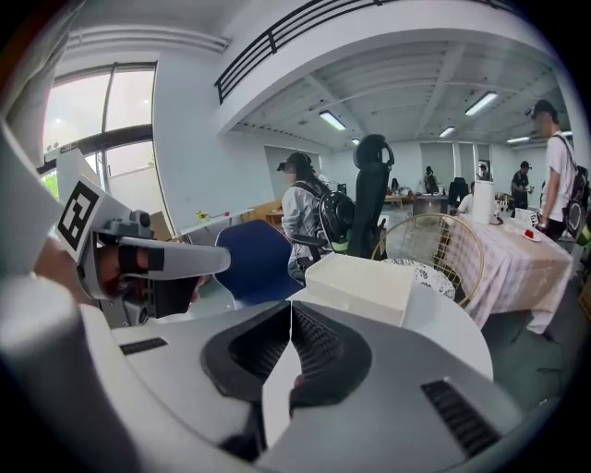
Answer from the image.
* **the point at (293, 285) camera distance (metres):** 0.8
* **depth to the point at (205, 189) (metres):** 2.2
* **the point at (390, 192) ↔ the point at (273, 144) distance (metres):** 4.6
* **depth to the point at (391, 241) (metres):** 2.4
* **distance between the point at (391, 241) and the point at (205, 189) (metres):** 3.7
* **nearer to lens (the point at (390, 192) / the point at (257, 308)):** point at (257, 308)
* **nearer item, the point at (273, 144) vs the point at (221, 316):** point at (221, 316)
